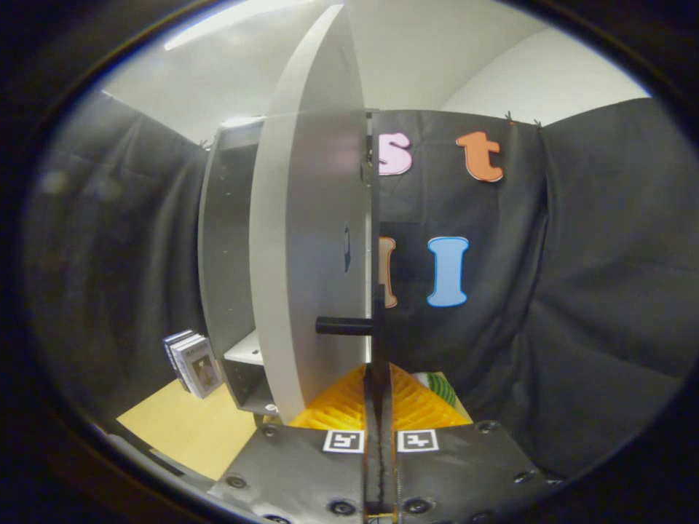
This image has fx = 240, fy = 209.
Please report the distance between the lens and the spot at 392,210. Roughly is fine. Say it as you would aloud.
Thirty-two inches.
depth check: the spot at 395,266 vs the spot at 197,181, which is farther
The spot at 197,181.
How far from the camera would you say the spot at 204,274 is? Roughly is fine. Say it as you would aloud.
Eighteen inches.
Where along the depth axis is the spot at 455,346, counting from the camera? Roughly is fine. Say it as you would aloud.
Thirty-two inches.
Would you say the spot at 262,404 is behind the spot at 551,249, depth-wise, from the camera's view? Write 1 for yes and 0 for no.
0
